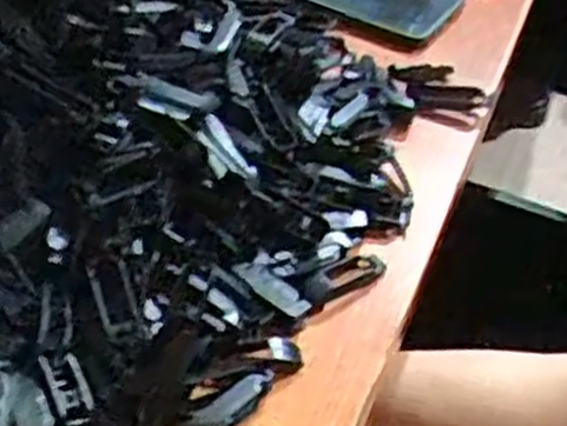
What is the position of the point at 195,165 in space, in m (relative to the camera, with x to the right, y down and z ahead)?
(-0.048, -0.026, 0.501)

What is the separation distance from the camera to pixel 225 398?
44.2 cm

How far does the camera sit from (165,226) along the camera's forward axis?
0.48 metres

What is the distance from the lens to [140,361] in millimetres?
438

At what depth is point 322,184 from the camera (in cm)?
54.5

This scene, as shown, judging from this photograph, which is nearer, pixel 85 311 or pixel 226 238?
pixel 85 311

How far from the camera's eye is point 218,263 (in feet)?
1.60

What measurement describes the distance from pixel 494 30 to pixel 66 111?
377mm

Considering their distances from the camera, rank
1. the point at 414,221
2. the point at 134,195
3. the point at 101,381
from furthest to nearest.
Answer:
1. the point at 414,221
2. the point at 134,195
3. the point at 101,381

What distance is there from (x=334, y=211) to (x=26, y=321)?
19.3 centimetres

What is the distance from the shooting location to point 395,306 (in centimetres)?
51.5

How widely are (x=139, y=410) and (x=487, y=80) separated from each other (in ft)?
1.18

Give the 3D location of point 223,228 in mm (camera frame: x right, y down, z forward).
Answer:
(-33, 9, 500)

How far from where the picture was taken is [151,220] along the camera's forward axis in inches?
18.77

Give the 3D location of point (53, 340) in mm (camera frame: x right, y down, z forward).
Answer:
(-109, 61, 428)

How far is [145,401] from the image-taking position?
1.424 ft

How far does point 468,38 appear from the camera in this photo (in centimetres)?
70.0

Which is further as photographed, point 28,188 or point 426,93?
point 426,93

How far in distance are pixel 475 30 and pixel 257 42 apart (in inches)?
7.65

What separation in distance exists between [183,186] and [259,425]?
13.5cm

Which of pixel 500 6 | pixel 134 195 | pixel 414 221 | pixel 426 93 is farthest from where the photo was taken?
pixel 500 6

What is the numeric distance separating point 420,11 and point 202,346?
0.37m
